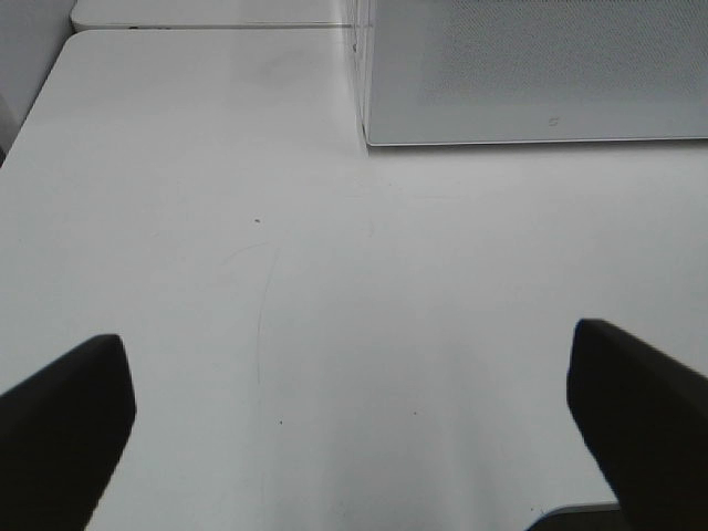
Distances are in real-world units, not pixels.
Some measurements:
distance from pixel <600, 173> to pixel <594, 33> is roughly 5 inches
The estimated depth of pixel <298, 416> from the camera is 15 inches.
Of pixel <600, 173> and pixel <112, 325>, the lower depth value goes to pixel <112, 325>.
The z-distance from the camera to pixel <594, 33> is 18 inches.
